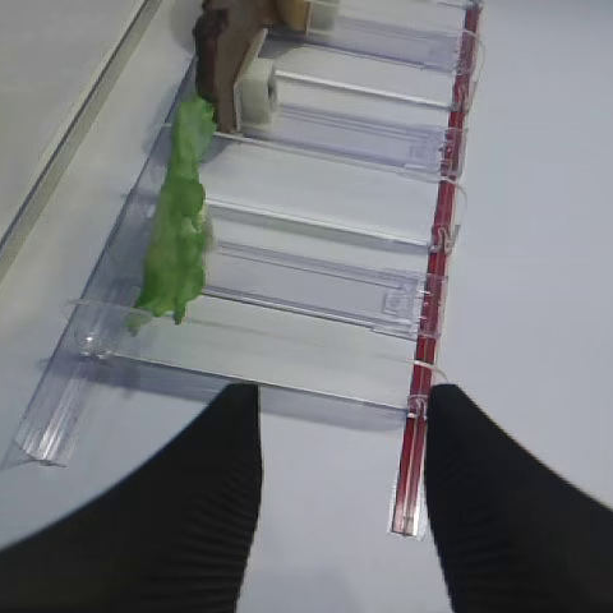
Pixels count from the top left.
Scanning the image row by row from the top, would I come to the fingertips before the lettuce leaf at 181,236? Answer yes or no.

No.

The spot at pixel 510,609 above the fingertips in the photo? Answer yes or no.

No.

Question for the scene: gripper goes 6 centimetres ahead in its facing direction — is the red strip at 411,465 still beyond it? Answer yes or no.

Yes.

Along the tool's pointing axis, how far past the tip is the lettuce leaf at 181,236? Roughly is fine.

6 inches.

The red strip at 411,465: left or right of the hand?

Right, that's it.

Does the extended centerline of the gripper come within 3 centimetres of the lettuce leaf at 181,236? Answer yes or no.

No.

